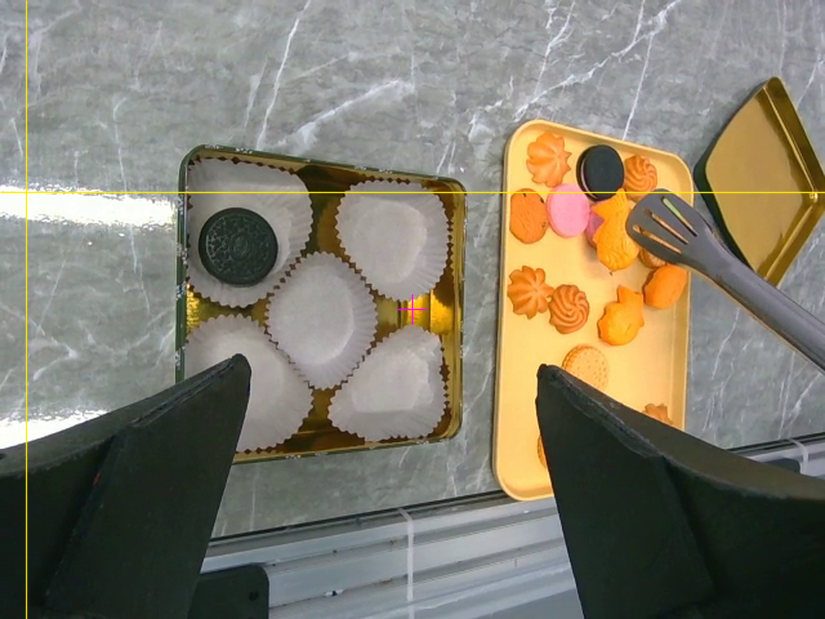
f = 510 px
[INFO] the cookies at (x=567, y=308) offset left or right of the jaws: Right by 13.5 centimeters
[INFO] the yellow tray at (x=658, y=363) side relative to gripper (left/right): Right
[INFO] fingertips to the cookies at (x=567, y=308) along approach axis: 19.1 centimeters
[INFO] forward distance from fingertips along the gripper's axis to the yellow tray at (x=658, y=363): 19.2 centimeters
